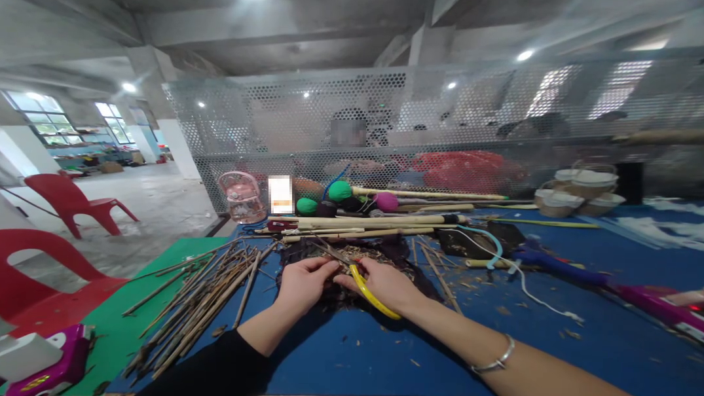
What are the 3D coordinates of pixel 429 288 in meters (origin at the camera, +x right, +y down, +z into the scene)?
(0.130, 0.210, 0.378)

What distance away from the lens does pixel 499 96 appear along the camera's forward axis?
5942 millimetres

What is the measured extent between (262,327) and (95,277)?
124.0 centimetres

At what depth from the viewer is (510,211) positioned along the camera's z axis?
2.473 feet

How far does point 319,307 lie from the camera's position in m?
0.312

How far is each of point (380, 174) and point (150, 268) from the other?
3.146 ft

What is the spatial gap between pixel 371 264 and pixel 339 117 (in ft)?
3.703

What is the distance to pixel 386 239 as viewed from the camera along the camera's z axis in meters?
0.478

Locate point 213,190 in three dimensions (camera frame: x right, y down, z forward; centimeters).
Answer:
(-47.5, -3.6, 62.7)

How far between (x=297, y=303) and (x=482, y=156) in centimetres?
89.4

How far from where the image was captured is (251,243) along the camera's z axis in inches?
18.95

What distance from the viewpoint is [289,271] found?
285 mm

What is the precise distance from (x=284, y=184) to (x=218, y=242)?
1.000 ft

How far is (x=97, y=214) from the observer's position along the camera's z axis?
1671 mm

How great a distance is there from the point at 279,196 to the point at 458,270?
1.733 ft

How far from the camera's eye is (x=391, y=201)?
0.629 metres

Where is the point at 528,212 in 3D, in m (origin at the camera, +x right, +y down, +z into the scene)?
(0.528, 0.064, 0.761)

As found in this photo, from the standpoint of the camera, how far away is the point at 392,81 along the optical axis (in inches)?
151.03
